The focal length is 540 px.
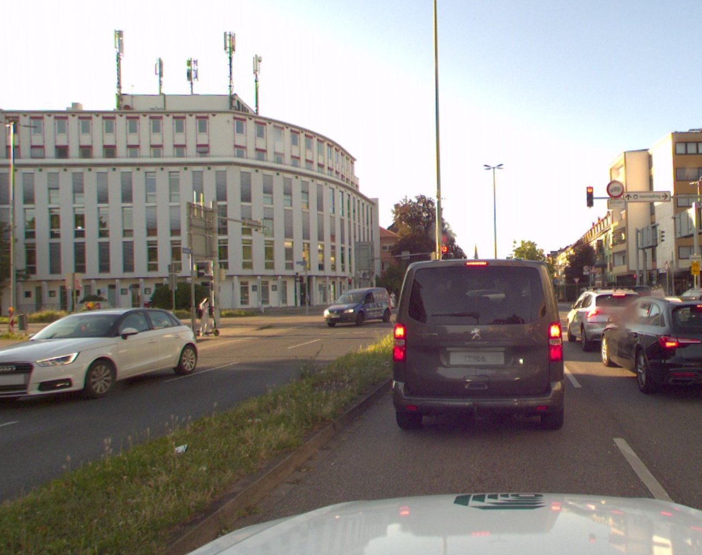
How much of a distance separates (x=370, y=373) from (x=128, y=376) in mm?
4664

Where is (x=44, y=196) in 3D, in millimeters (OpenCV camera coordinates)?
(-29878, -8128, 66128)

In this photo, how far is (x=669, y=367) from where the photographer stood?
646 cm

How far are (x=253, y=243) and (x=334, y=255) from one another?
11744 millimetres

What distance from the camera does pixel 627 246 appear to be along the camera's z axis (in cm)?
6012

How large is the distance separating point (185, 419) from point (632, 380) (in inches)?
260

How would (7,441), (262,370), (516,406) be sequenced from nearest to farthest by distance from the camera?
(516,406) → (7,441) → (262,370)

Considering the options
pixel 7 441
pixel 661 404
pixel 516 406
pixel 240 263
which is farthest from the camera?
pixel 240 263

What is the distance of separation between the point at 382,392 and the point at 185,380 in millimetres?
4739

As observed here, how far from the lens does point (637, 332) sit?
7.53 meters

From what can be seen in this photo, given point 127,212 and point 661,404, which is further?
point 127,212

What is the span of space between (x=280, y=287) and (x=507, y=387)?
60.4 metres

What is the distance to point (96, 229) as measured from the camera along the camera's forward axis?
215ft

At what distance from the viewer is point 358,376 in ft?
29.1

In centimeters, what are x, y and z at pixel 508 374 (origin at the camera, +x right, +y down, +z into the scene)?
(161, 99, 534)

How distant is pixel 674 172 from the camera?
5209 cm

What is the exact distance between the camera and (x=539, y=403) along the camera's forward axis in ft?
17.1

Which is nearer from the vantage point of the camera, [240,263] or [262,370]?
[262,370]

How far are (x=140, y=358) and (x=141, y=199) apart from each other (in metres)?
57.0

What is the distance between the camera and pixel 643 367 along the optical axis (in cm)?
730

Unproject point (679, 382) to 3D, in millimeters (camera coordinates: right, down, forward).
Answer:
(4339, 1387, 6400)

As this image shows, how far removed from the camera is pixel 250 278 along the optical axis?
64733 mm

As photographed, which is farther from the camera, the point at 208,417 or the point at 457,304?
the point at 208,417
